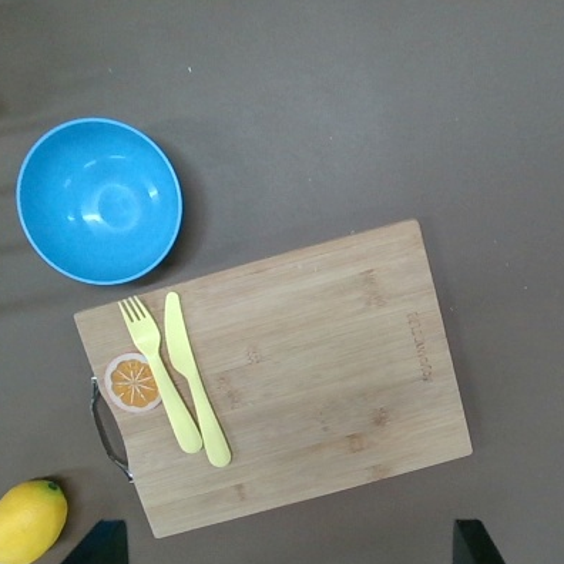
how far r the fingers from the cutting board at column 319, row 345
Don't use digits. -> three hundred fifty-six millimetres
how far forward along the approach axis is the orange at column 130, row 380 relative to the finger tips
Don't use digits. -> three hundred forty-nine millimetres
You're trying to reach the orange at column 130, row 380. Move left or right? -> left
